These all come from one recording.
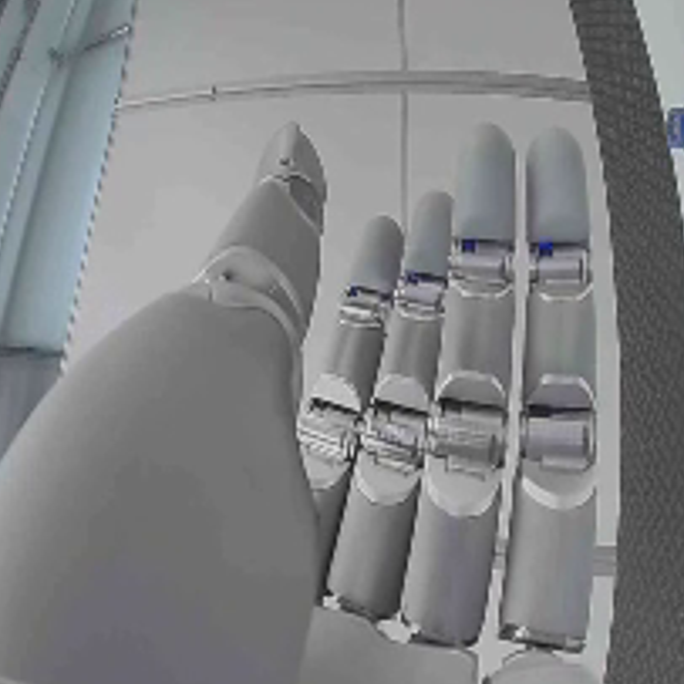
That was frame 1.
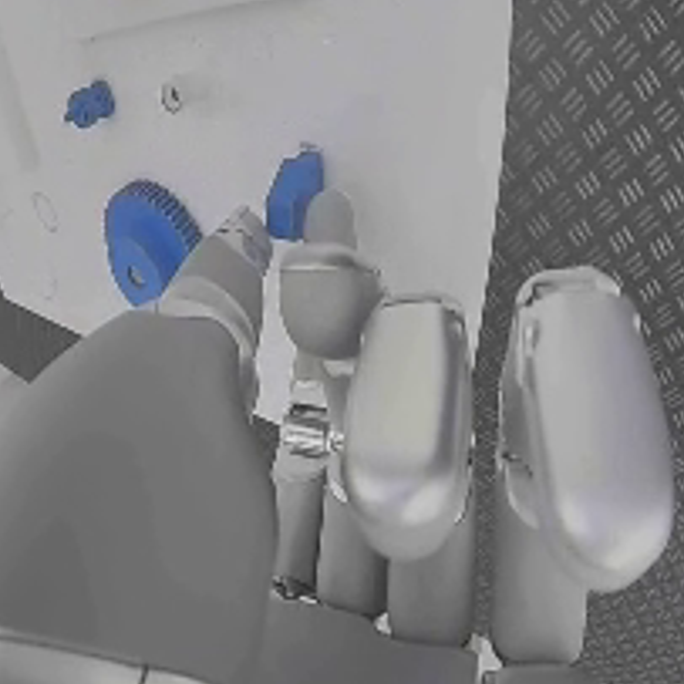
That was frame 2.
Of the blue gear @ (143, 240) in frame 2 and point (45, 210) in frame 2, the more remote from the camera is point (45, 210) in frame 2.
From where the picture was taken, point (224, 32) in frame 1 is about 48.2 inches away.
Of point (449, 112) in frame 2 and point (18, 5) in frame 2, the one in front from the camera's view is point (449, 112) in frame 2.
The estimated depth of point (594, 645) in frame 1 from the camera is 30.7 inches.
